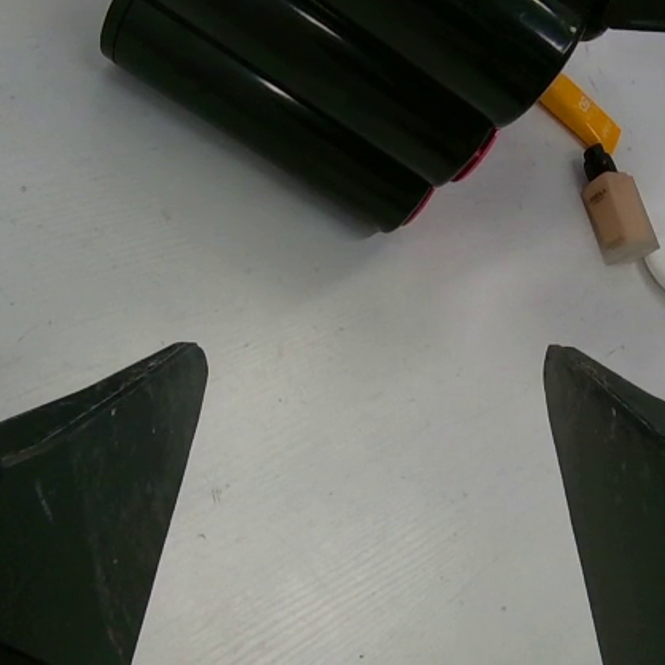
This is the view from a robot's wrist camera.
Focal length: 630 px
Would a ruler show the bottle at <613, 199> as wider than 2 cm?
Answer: Yes.
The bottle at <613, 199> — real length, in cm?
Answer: 10.0 cm.
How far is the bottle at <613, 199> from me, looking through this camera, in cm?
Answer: 48.7 cm.
